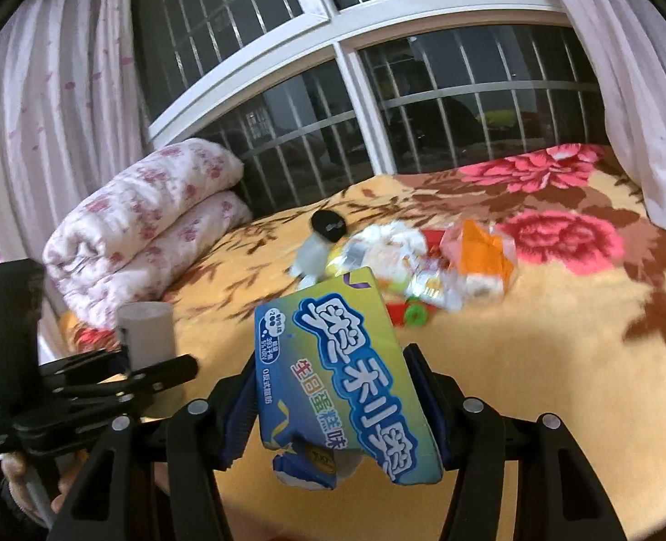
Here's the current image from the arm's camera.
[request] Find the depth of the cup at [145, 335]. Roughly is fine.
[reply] 15cm
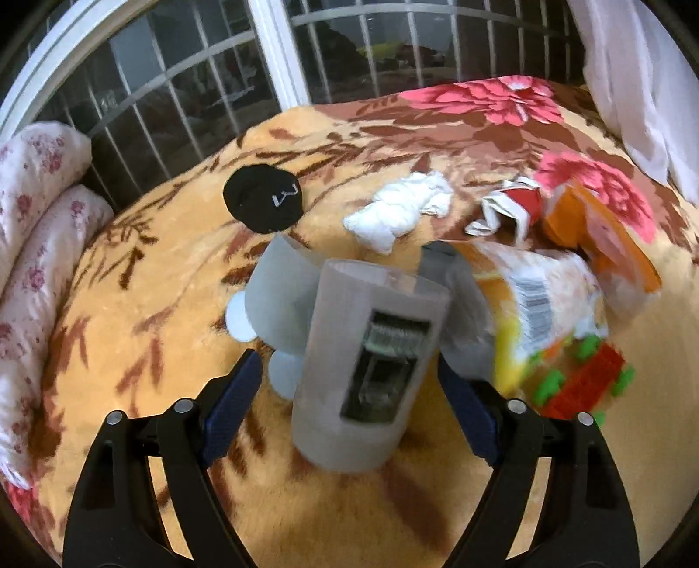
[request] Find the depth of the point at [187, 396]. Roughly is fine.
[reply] 13cm
